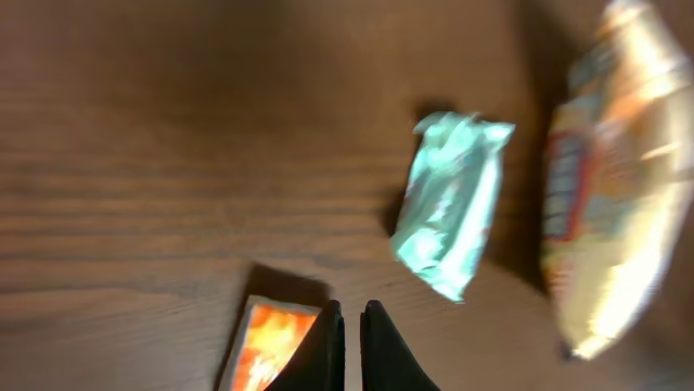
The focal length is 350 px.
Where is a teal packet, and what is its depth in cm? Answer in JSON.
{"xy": [453, 184], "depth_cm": 21.8}
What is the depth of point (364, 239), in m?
0.234
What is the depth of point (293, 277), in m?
0.219
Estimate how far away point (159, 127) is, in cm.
19.8
